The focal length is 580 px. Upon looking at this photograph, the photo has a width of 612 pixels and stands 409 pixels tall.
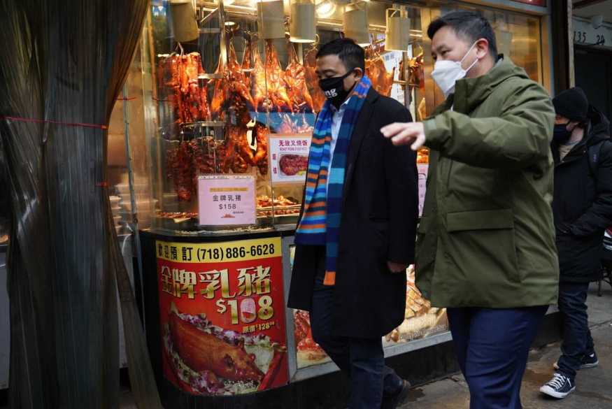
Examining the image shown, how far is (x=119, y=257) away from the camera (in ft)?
10.2

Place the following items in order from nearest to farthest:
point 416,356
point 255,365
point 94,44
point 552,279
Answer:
point 552,279, point 94,44, point 255,365, point 416,356

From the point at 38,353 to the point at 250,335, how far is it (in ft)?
4.05

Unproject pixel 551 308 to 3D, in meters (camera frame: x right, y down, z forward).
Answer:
(2.18, 0.93, 5.12)

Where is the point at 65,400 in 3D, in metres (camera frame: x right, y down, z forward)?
(-1.15, 0.93, 2.74)

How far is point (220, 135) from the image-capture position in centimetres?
389

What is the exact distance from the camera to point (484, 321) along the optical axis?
2.21 metres

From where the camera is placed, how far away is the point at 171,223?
388 centimetres

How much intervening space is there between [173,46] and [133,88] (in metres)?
0.49

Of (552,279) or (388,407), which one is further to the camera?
(388,407)

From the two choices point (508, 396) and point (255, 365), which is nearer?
point (508, 396)

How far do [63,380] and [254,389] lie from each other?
46.7 inches

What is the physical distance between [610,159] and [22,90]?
144 inches

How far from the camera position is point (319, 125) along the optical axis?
3006 millimetres

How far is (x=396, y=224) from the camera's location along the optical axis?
2.69 metres

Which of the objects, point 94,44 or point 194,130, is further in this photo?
point 194,130

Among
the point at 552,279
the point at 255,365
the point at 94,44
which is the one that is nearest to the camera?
the point at 552,279

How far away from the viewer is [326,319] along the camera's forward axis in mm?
2879

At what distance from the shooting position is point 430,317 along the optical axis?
442cm

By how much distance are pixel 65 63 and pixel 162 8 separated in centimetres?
136

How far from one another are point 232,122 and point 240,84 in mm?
298

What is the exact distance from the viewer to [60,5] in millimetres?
2641

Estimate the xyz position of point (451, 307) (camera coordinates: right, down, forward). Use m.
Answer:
(0.57, 0.40, 2.26)
